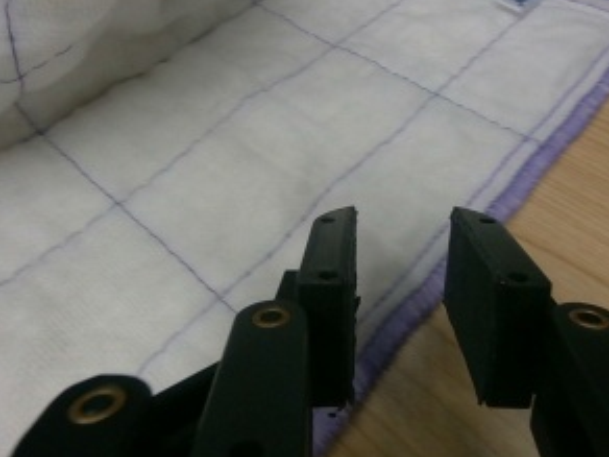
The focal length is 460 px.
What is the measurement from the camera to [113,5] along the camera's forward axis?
0.152 metres

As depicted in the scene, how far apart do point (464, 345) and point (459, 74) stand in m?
0.114

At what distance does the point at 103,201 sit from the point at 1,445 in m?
0.066

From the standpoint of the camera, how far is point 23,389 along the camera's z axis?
114 mm

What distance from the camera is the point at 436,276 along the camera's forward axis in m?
0.118

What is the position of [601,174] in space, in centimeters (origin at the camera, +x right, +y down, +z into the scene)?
(9.3, -1.7, 13.1)

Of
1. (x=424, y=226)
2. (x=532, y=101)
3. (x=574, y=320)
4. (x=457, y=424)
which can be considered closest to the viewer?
(x=574, y=320)

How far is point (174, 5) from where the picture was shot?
17.1 centimetres

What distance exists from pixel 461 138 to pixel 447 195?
0.078 ft

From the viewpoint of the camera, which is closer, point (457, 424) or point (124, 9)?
point (457, 424)

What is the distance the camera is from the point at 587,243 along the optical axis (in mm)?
119

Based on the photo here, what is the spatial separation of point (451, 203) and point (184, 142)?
88 millimetres

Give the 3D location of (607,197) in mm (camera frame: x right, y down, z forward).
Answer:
(91, -9, 126)

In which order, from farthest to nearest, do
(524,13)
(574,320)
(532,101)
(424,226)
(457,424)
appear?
(524,13) > (532,101) > (424,226) > (457,424) > (574,320)

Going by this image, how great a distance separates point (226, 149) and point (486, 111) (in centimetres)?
8.8

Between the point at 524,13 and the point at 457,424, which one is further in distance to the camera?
the point at 524,13

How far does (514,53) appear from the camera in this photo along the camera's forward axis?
0.163 meters

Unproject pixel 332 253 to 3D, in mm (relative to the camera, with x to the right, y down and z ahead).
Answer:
(5, 4, 79)

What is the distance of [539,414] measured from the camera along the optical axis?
6.8 cm

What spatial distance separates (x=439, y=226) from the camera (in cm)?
12.6

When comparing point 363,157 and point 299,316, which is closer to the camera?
point 299,316

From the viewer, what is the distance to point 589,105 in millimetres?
146

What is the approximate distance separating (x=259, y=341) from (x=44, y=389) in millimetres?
77
